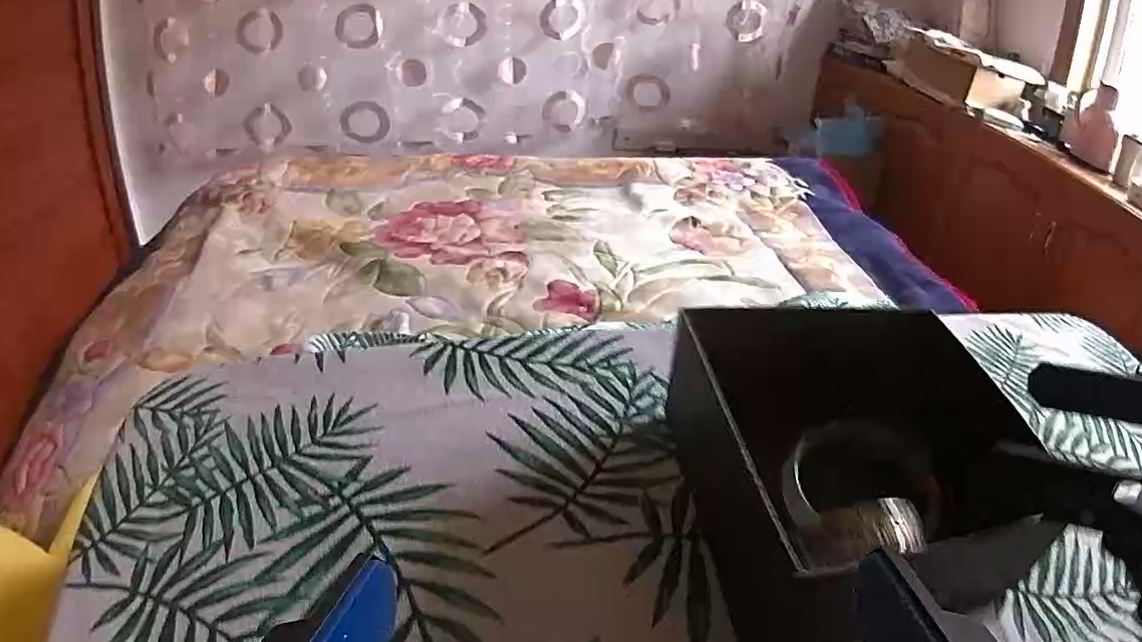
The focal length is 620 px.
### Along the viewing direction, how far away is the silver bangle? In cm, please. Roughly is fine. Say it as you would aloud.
Seventeen centimetres.

